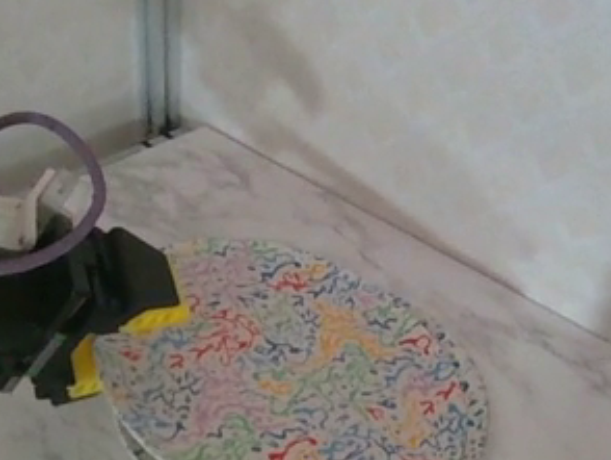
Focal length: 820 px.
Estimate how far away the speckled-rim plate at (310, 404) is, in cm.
53.2
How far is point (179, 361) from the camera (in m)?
0.545
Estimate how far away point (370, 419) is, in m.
0.538
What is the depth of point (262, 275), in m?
0.630
